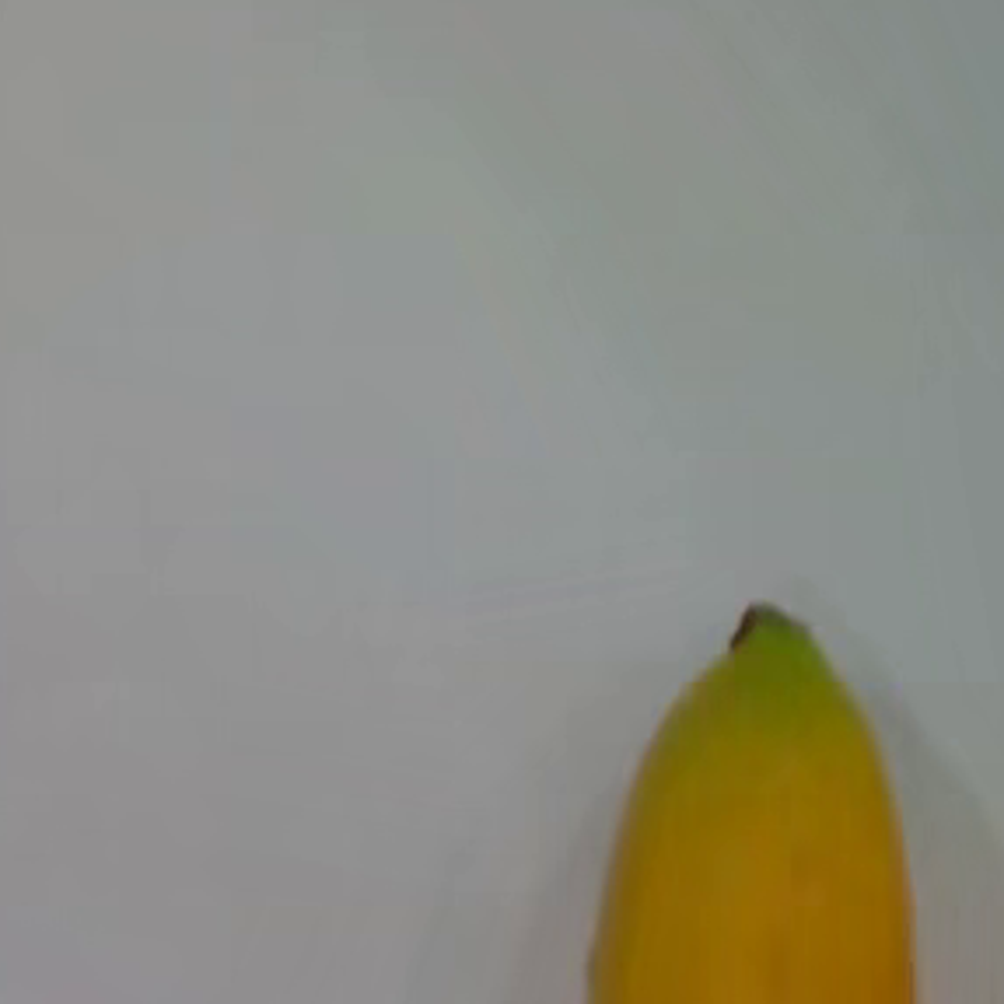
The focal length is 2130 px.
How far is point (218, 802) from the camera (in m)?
0.279
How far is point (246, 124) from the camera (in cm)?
38.3
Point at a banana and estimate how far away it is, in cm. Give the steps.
Location: (753, 897)
Edge pixels: (627, 811), (893, 811)
Size in pixels = 893 - 627 = 266 px
Real size ~ 3.0 cm
Depth = focal length * real size / size in pixels = 2130 * 3.0 / 266 = 24.0 cm
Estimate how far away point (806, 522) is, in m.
0.303
